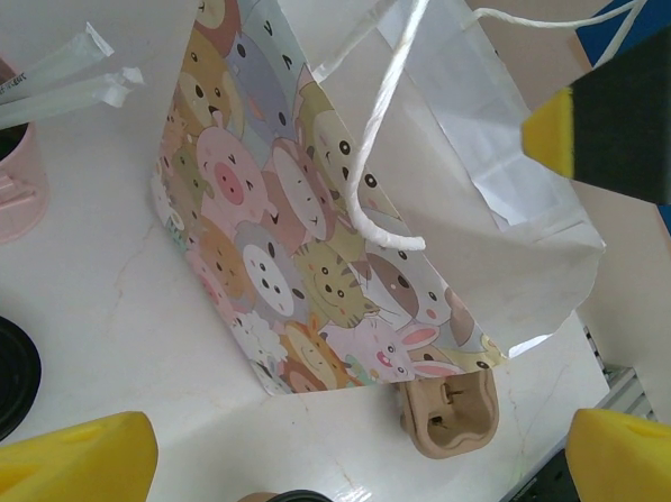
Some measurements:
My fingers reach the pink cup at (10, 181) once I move 20.2 cm left, 0.8 cm up and 18.0 cm forward.
